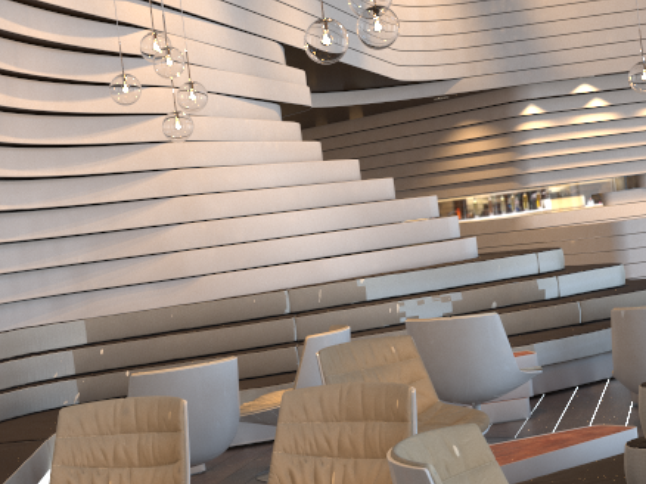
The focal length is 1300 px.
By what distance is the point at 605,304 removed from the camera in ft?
31.3

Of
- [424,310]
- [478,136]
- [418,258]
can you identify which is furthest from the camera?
[478,136]

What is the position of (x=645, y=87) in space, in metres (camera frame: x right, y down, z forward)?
(1.66, -0.79, 6.80)

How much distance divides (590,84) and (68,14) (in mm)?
10047

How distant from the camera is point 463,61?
16.1 metres

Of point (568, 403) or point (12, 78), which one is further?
point (568, 403)

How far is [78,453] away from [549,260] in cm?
589

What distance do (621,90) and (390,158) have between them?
328cm

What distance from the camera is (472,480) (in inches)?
135

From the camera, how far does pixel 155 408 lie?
4.84 meters

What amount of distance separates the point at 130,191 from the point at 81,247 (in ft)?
1.57

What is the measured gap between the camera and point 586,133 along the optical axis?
1671 centimetres

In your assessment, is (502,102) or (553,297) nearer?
(553,297)

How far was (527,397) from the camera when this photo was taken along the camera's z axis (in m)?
7.95

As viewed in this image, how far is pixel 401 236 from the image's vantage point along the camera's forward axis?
987 centimetres

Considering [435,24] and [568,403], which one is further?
[435,24]

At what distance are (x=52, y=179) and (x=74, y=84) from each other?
1.93 feet

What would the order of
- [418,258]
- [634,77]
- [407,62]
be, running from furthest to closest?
[407,62] → [418,258] → [634,77]

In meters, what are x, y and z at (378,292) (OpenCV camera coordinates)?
(0.39, 0.36, 9.22)

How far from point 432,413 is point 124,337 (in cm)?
298

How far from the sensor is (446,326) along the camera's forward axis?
6850 mm

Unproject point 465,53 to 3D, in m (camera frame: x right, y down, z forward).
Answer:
(1.74, -2.30, 16.10)

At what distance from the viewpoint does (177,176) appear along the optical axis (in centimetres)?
857
